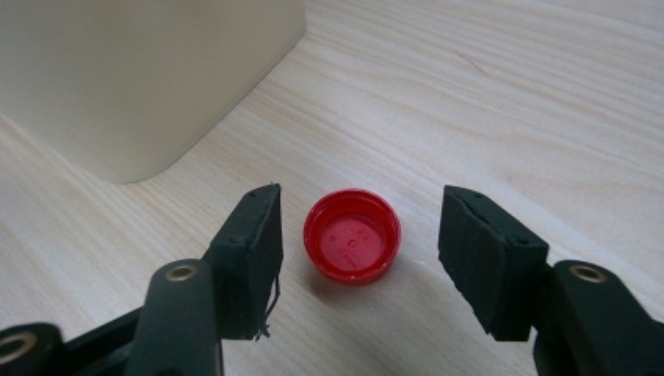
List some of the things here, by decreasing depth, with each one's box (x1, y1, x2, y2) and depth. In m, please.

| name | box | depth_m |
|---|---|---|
| red bottle cap | [304, 190, 401, 285] | 0.123 |
| beige plastic container | [0, 0, 305, 182] | 0.112 |

